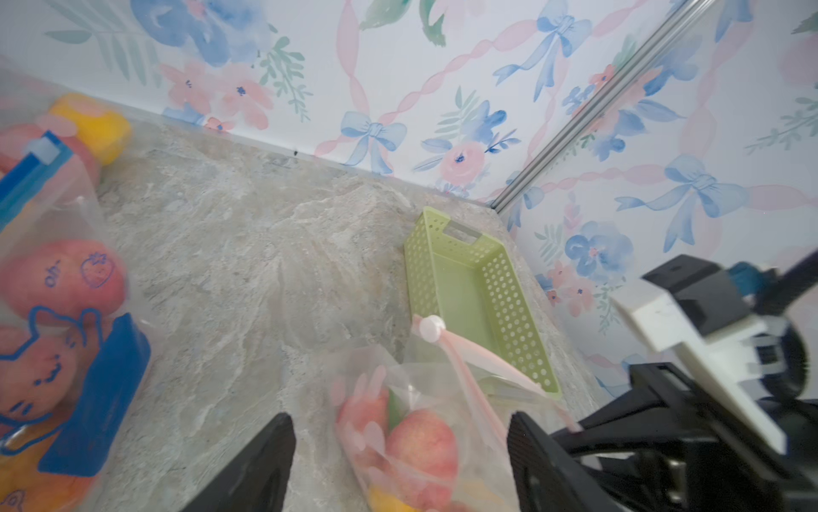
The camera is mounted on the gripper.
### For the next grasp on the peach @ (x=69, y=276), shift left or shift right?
left

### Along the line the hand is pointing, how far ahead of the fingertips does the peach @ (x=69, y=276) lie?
roughly 9.0 centimeters

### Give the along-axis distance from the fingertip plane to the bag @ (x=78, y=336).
roughly 7.4 centimeters

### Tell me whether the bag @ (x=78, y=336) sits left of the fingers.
yes

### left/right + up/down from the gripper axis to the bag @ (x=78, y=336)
19.9 centimeters to the left; 3.0 centimeters down

